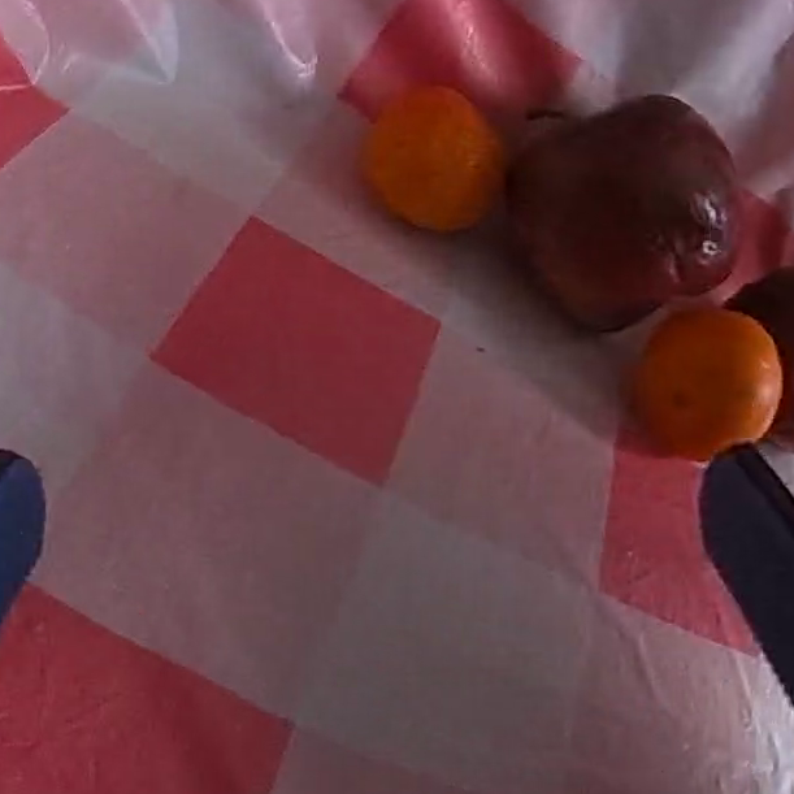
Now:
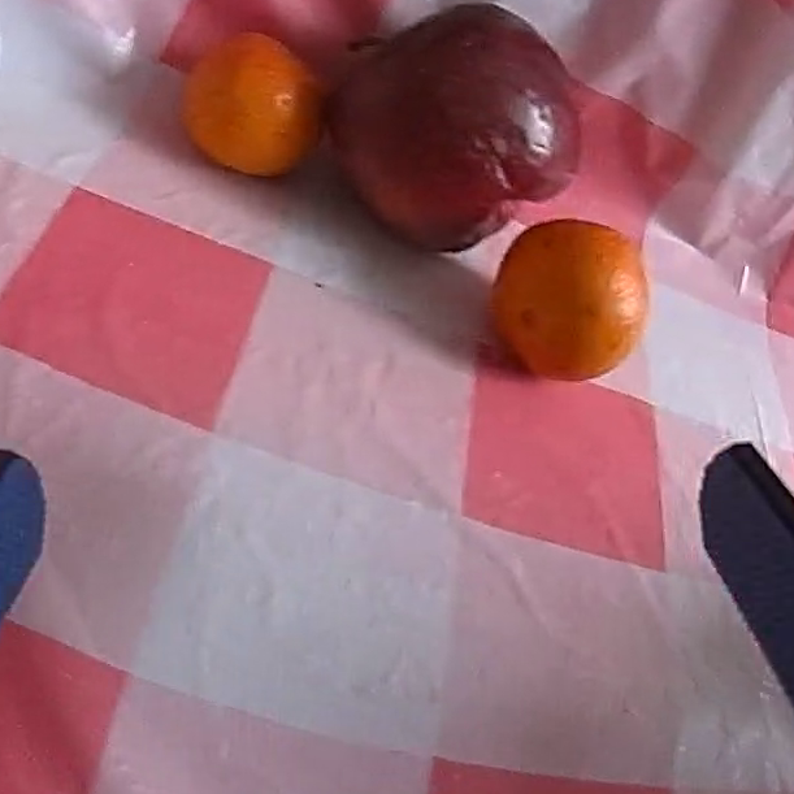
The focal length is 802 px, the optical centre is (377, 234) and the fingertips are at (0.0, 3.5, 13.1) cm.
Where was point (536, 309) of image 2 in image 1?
[687, 392]
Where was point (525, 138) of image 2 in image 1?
[701, 238]
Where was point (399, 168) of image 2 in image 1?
[577, 248]
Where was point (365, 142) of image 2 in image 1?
[547, 217]
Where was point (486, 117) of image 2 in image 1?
[671, 214]
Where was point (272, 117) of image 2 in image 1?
[461, 178]
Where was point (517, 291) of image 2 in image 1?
[666, 374]
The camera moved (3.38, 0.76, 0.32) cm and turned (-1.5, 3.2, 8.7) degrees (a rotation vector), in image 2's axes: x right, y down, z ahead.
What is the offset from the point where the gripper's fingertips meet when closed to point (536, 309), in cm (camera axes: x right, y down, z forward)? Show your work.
Match in image 1: (687, 392)
Lens distortion: too large to triangulate
Estimated depth: about 19.5 cm
Right of the camera: about 4.0 cm
Down from the camera: about 1.9 cm
From the fingertips = (right, down, depth) - fingertips = (4.0, 1.9, 19.5) - (0.0, 3.5, 13.1) = (4.0, -1.6, 6.4) cm
Is that point where the fingertips would close? no
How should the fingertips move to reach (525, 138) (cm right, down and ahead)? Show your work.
Match in image 1: (701, 238)
Lens distortion: too large to triangulate
Estimated depth: about 19.7 cm
Right of the camera = (x - centre x) * depth / focal length = (525 - 377) * 19.7 / 802 = 3.6 cm
Down from the camera = (y - centre y) * depth / focal length = (138 - 234) * 19.7 / 802 = -2.4 cm
From the fingertips = (right, down, depth) - fingertips = (3.6, -2.4, 19.7) - (0.0, 3.5, 13.1) = (3.6, -5.9, 6.6) cm
Is that point where the fingertips would close? no
